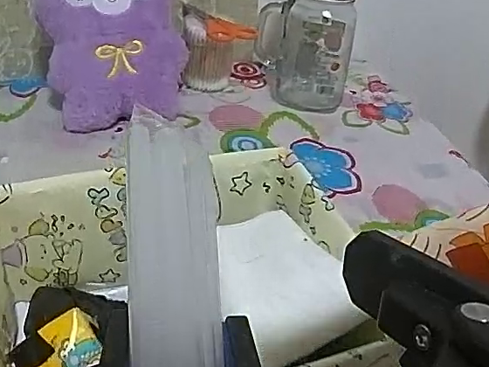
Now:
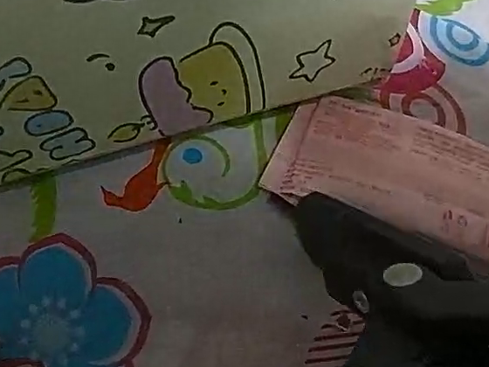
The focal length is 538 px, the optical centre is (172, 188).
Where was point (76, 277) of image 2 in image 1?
out of view
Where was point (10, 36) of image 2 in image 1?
out of view
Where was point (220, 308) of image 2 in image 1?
out of view
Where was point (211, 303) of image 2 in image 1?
out of view
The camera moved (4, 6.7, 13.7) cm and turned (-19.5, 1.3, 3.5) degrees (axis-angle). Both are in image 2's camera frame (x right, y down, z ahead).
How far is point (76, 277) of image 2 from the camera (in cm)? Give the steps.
In image 1: out of view, so can't triangulate
Depth ≈ 12.9 cm
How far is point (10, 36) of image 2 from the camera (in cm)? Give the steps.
In image 1: out of view, so can't triangulate
Depth ≈ 9.6 cm
